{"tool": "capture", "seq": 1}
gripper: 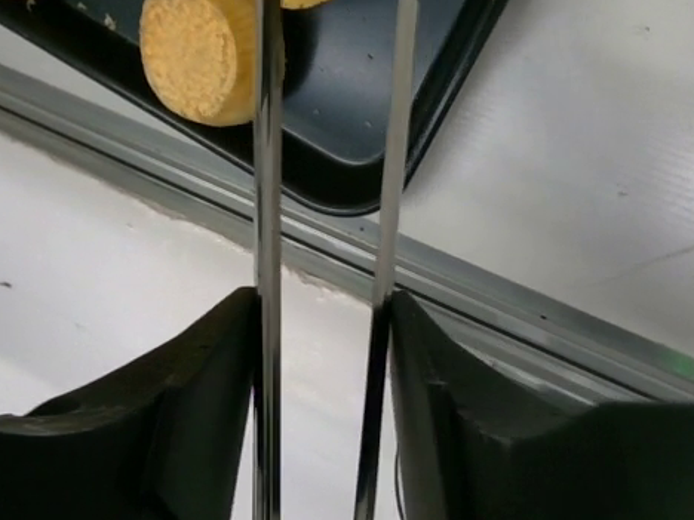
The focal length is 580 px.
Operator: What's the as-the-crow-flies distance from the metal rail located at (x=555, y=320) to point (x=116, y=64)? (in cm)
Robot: 24.4 centimetres
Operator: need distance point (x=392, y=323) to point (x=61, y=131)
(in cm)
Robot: 29.3 centimetres
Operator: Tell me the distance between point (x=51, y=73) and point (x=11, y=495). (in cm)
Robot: 32.7 centimetres
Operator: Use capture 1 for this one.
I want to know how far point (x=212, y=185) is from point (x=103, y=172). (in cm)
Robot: 7.4 centimetres
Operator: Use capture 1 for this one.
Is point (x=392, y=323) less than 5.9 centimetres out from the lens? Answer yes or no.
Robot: no
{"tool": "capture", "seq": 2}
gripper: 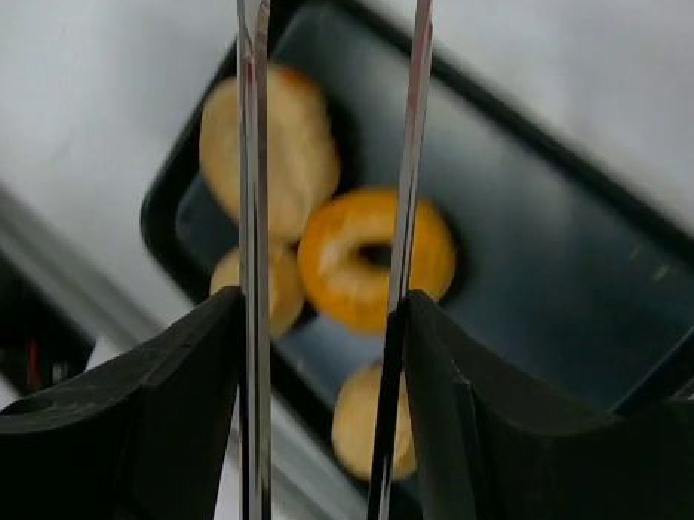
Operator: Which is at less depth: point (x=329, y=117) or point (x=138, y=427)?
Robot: point (x=138, y=427)
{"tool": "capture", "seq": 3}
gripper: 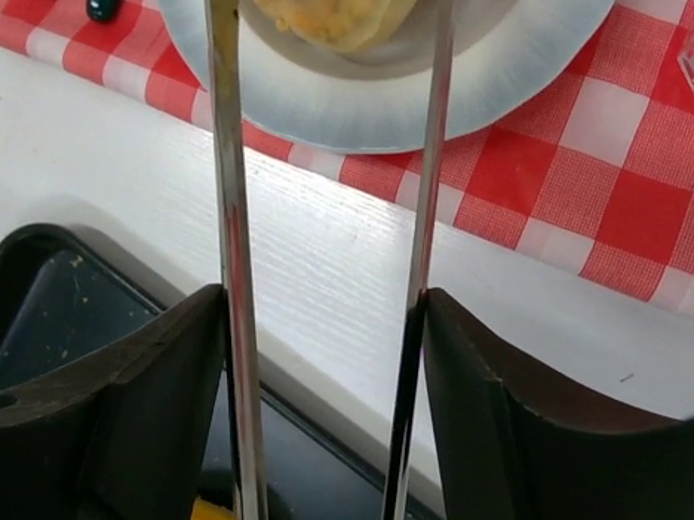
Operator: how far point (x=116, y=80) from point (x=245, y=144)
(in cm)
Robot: 8.0 centimetres
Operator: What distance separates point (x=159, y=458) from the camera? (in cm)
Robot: 9.9 centimetres
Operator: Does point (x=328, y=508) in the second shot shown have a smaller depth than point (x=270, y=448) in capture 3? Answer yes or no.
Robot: no
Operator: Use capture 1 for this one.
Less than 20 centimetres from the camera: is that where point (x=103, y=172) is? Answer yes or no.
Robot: no
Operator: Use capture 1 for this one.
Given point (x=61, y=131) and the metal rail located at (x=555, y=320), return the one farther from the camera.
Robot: point (x=61, y=131)
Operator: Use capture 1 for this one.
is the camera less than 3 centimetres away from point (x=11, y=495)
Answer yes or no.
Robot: no
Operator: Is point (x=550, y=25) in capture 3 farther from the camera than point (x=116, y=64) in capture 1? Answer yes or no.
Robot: no
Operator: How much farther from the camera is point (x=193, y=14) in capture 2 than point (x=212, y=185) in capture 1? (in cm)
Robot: 12.3 centimetres
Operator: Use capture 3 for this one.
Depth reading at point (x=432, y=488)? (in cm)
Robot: 28.4 centimetres
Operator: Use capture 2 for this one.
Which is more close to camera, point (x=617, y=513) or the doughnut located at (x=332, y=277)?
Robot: point (x=617, y=513)
